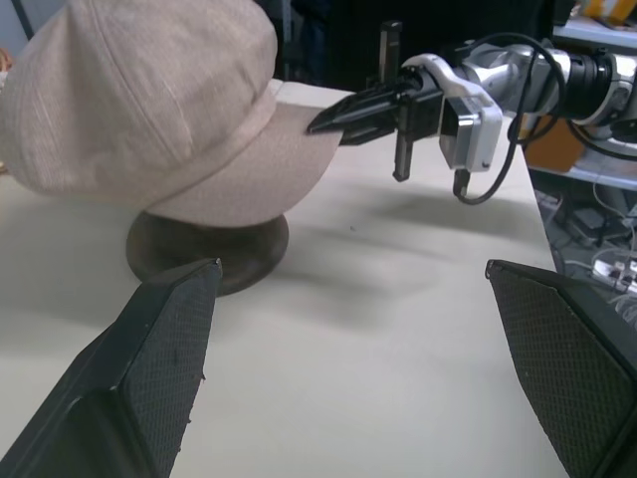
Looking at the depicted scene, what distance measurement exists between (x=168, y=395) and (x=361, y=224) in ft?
1.15

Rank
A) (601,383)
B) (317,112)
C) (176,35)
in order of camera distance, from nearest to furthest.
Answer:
(601,383) < (176,35) < (317,112)

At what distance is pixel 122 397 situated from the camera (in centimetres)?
5.7

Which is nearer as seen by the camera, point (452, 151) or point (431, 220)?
point (452, 151)

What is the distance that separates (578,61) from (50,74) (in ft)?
1.30

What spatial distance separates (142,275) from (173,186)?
5.02 inches

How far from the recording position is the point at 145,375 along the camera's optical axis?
6.2cm

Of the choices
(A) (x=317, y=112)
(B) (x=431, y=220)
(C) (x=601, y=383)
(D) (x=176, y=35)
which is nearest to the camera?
(C) (x=601, y=383)

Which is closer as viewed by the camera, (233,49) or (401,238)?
(233,49)

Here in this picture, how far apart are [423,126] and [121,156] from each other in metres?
0.20

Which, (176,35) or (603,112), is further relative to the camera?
(603,112)

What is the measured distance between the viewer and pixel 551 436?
0.245ft

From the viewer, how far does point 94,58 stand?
205mm

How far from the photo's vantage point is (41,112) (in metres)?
0.22

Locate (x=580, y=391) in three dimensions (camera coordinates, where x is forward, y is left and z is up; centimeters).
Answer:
(6.7, -4.5, -2.6)

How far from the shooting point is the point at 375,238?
0.40 metres

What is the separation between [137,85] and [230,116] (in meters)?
0.06

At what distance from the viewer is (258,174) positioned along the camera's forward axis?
0.28 meters

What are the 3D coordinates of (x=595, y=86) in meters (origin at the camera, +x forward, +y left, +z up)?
(0.340, -0.243, 0.136)

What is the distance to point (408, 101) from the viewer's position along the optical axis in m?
0.27

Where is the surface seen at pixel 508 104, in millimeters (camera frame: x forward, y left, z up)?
(335, -163, 118)

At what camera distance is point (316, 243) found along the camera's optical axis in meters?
0.39

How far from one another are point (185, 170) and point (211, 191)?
25 millimetres
